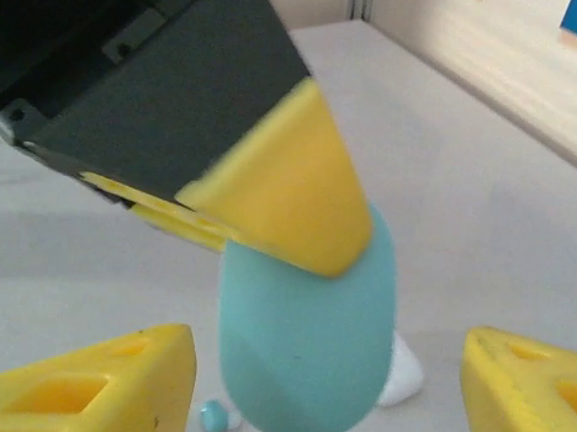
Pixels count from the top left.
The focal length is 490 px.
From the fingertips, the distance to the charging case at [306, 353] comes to 1 centimetre.
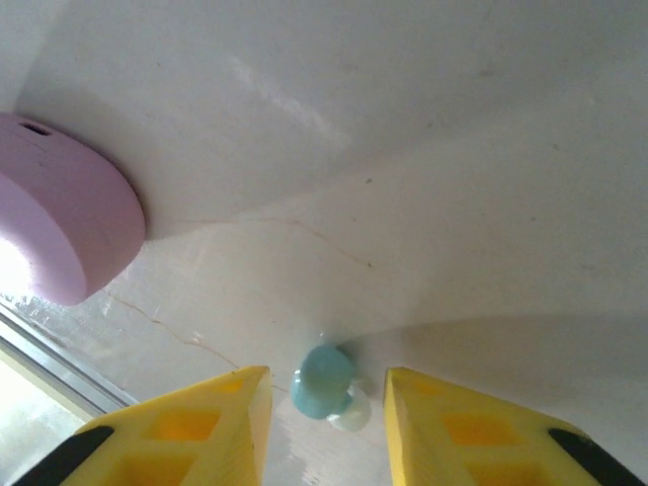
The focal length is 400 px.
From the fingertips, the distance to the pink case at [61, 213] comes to 7 centimetres.
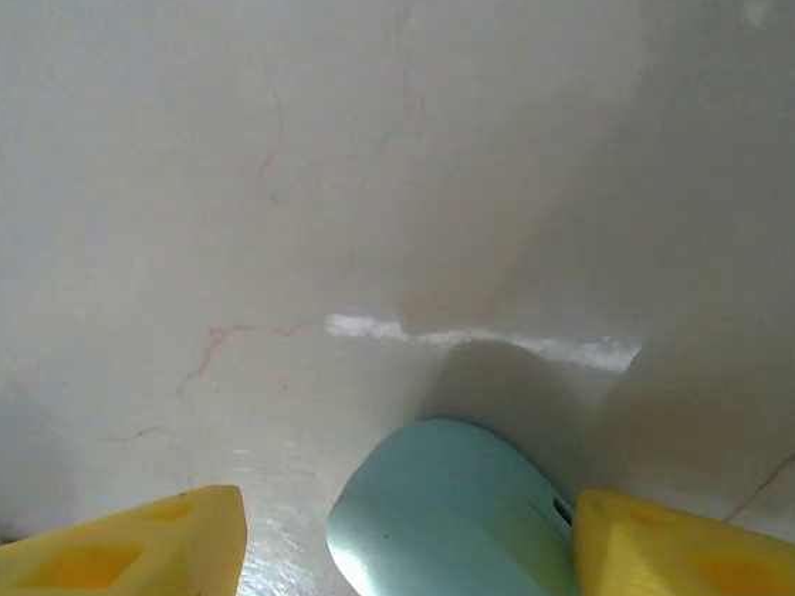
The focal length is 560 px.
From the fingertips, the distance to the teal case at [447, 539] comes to 1 centimetre.
